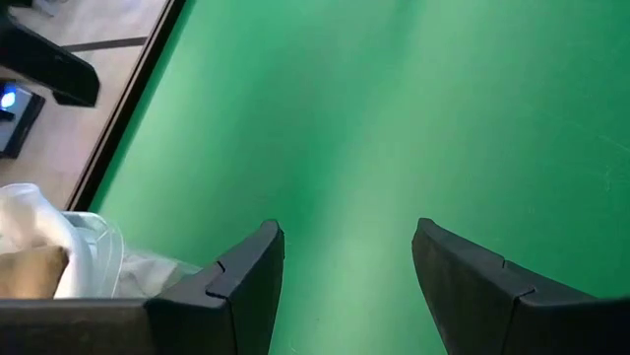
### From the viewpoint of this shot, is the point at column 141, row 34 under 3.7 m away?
Yes

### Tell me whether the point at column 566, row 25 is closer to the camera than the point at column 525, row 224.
No

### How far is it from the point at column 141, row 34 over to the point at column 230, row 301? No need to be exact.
2.97 m

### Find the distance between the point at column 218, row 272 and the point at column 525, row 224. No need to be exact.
0.27 m

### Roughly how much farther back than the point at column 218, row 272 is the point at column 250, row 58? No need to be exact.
0.37 m

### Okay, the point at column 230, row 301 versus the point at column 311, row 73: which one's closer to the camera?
The point at column 230, row 301

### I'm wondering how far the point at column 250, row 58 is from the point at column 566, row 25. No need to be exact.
0.36 m

